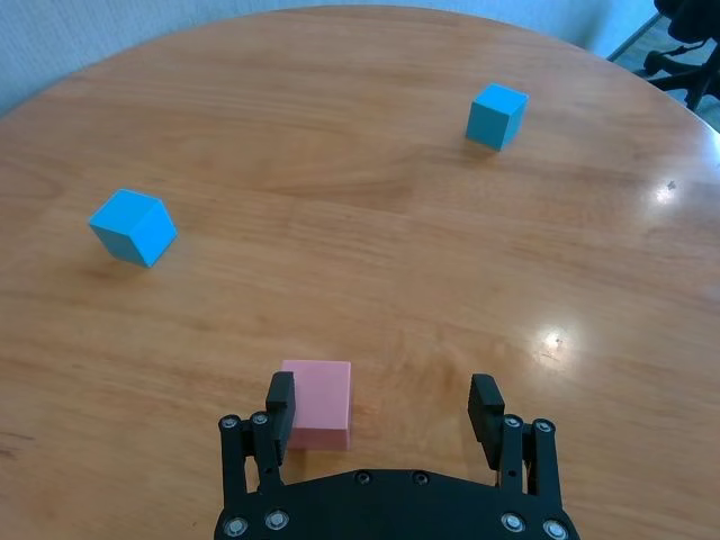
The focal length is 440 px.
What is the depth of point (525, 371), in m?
0.221
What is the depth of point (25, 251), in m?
0.279
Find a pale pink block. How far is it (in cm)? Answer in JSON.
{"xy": [321, 428], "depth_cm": 17.6}
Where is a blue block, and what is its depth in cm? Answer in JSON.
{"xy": [133, 225], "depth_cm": 24.8}
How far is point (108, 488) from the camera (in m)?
0.193
